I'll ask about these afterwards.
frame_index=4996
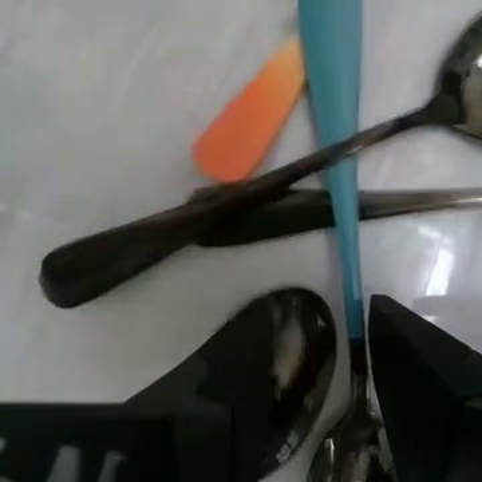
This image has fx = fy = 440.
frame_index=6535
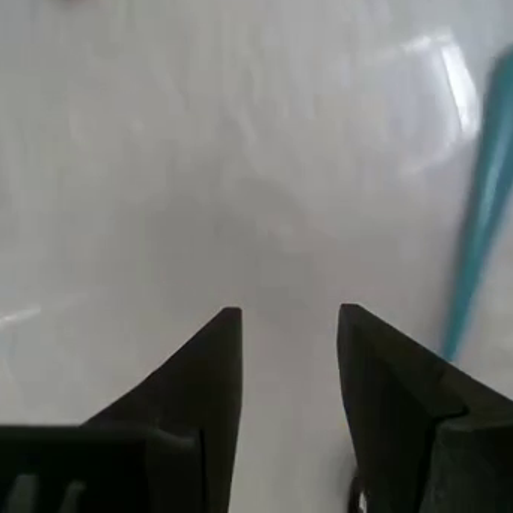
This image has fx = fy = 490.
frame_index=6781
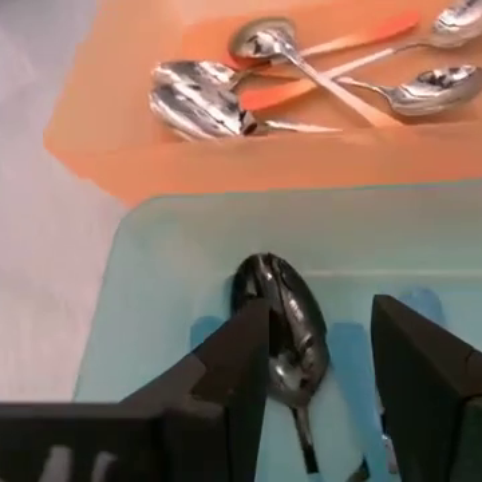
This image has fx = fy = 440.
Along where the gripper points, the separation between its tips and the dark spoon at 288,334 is 7cm.
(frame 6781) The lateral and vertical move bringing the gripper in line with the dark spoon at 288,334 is 1cm left and 5cm down.
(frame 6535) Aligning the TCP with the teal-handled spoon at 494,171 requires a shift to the right.
